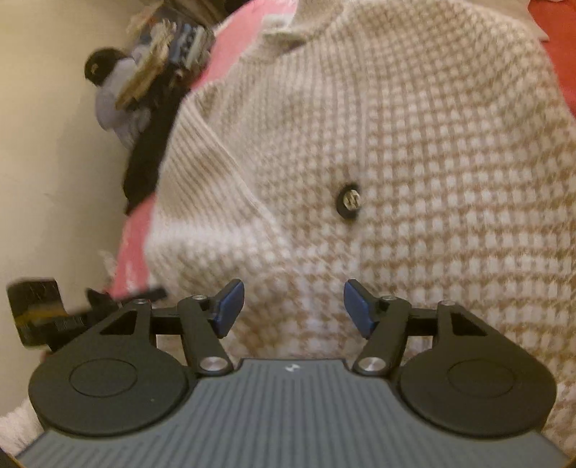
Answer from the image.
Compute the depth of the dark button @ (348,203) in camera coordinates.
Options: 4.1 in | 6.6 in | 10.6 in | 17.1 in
6.6 in
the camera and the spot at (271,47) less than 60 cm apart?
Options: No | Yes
Yes
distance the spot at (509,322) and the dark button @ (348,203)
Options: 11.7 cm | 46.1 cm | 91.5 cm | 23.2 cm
11.7 cm
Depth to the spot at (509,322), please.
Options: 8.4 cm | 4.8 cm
8.4 cm
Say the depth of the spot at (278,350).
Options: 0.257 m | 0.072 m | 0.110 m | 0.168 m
0.168 m
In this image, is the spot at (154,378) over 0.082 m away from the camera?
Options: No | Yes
No
